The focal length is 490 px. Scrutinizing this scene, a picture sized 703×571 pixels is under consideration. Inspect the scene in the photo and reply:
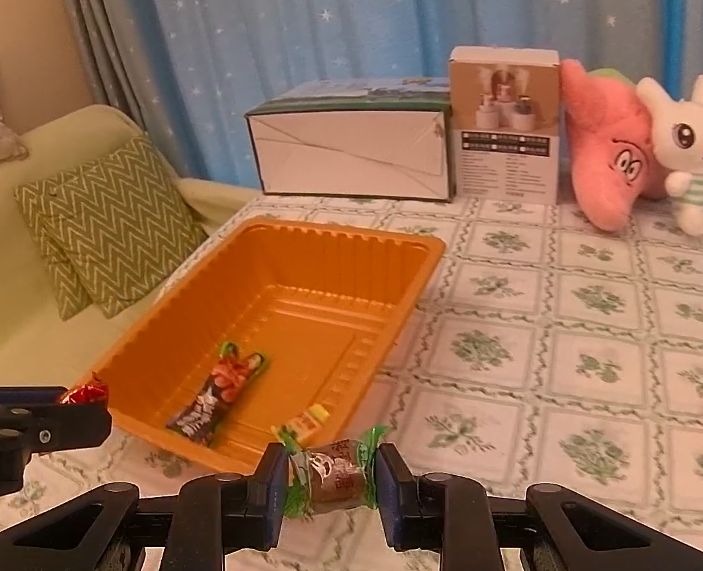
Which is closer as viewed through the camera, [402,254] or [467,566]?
[467,566]

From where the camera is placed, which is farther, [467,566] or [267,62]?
[267,62]

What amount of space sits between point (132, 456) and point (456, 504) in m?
0.347

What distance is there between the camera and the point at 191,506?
0.253 feet

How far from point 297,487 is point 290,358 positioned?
307mm

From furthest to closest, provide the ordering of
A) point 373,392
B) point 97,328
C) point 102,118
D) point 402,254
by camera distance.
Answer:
point 102,118
point 97,328
point 402,254
point 373,392

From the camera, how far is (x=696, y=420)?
0.306 meters

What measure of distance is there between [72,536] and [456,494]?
0.232 ft

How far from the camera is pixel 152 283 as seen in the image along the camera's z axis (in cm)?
119.2

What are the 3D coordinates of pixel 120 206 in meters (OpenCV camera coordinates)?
(-0.578, -0.211, 1.155)

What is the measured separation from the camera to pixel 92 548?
0.060 metres

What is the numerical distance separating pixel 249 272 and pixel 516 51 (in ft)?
1.384

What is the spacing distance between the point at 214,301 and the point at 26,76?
1358 mm

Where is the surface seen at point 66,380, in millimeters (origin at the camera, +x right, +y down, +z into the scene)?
(-620, 196, 948)

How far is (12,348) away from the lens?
106.6 centimetres

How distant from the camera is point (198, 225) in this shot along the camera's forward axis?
1310mm

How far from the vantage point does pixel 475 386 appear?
37.4 cm

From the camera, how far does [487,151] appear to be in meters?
0.588

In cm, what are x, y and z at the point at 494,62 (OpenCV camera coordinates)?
(16.7, -26.1, 52.4)

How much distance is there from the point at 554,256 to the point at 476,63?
24.1 centimetres

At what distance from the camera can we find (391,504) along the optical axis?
0.321 ft

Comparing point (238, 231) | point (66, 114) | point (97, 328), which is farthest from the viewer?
point (66, 114)

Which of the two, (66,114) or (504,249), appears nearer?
(504,249)
